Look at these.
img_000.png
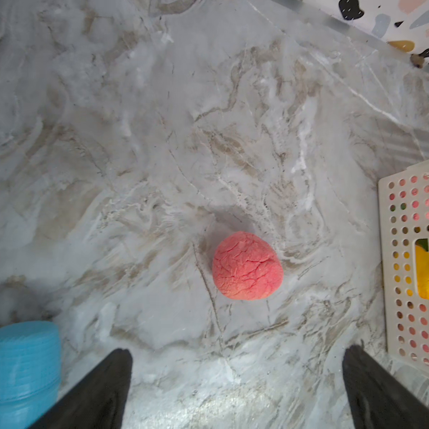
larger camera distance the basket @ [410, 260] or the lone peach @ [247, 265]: The basket
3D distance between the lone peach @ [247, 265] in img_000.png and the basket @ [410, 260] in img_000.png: 225 mm
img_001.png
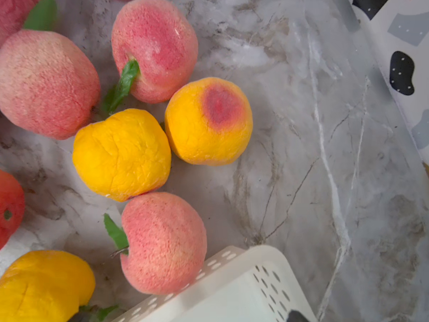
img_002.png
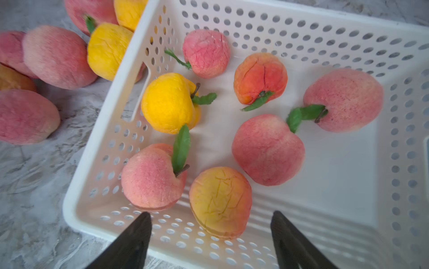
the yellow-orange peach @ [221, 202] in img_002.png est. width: 63 mm
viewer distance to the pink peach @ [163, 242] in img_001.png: 162 mm
